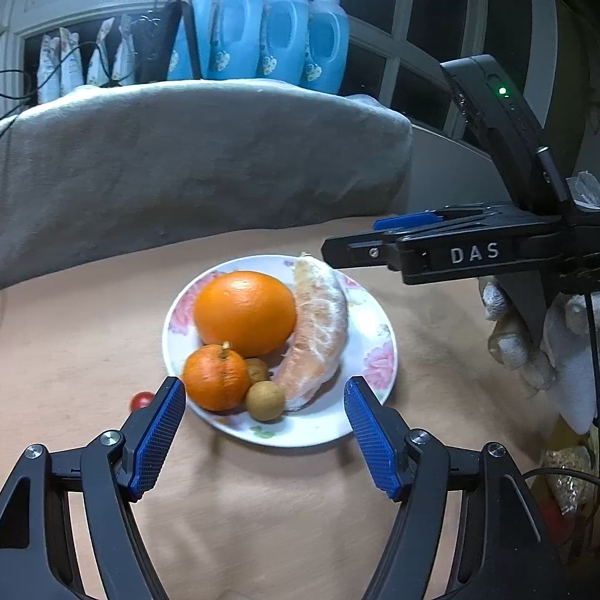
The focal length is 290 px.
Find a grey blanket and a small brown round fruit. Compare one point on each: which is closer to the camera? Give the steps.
Grey blanket: at (94, 173), depth ≈ 22.1 cm
Small brown round fruit: at (264, 400), depth ≈ 15.9 cm
Comparison: 15.9 < 22.1
Answer: small brown round fruit
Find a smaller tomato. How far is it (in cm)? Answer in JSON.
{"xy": [135, 400], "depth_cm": 16.7}
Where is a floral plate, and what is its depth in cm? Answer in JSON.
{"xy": [369, 355], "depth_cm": 21.1}
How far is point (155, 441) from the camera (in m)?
0.08
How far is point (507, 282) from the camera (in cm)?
11.1
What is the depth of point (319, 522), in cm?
13.5
